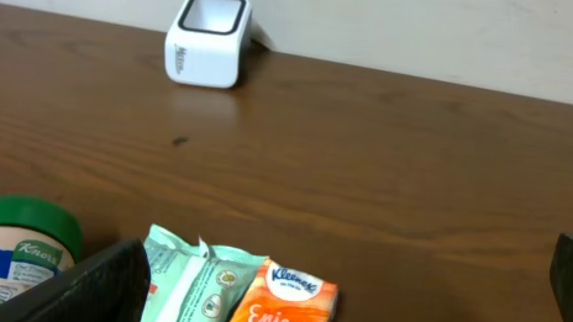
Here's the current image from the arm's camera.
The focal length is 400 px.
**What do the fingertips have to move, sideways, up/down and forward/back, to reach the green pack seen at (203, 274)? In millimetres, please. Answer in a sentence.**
Move the gripper 85mm to the left, 110mm down and 108mm forward.

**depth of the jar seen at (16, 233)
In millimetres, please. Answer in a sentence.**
It's roughly 208mm from the lens.

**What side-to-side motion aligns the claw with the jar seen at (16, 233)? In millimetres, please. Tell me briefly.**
Roughly 172mm to the left for the jar seen at (16, 233).

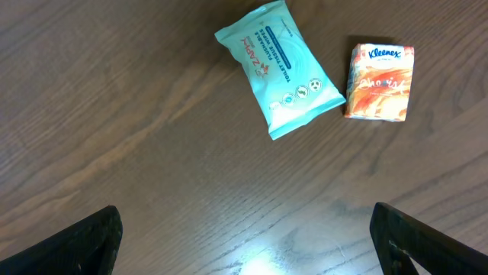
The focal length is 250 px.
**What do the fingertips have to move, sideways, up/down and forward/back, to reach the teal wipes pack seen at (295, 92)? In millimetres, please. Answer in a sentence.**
Move the gripper 53mm to the right, 8mm up and 176mm forward.

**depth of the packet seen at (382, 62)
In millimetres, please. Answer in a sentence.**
It's roughly 239mm from the lens.

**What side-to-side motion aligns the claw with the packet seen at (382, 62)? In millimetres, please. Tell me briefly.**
Roughly 135mm to the right for the packet seen at (382, 62).

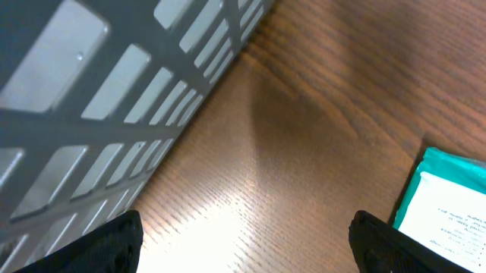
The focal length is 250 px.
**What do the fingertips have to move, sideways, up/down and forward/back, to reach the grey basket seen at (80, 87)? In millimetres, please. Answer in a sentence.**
Move the gripper 52mm to the left, 52mm up and 7mm forward.

